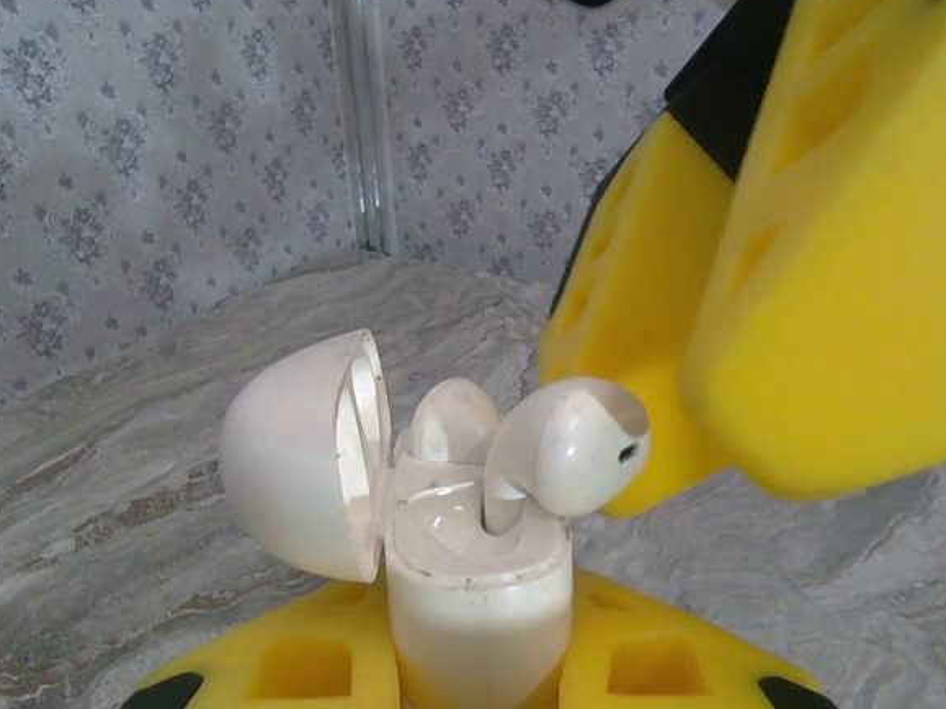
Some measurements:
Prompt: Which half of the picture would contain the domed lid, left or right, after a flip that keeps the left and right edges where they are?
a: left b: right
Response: a

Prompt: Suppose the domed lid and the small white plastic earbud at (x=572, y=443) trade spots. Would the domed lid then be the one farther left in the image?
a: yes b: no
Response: b

